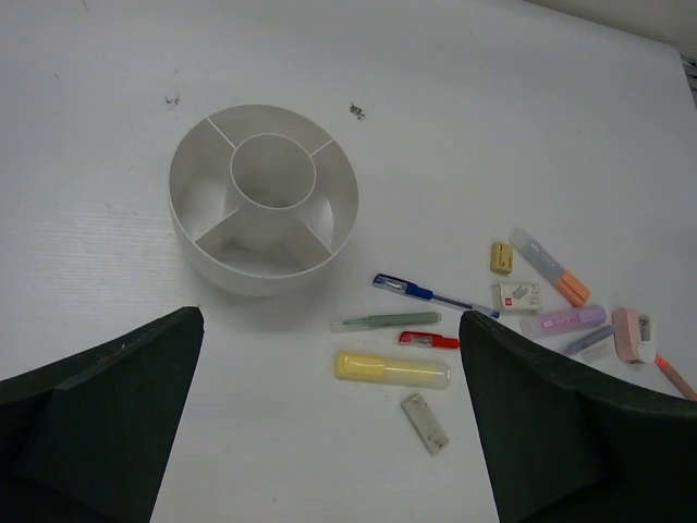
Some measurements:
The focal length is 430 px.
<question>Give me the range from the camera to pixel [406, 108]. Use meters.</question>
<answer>Somewhere near 0.513 m.</answer>
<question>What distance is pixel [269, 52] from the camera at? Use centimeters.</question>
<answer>Somewhere near 47.6 cm.</answer>
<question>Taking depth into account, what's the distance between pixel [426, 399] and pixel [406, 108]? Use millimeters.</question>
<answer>Best guess: 335 mm.</answer>
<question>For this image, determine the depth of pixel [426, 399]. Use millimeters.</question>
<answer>Pixel [426, 399] sits about 416 mm away.</answer>
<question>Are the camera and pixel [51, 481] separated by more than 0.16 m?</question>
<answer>no</answer>
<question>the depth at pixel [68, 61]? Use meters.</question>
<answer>It's roughly 0.403 m from the lens.</answer>
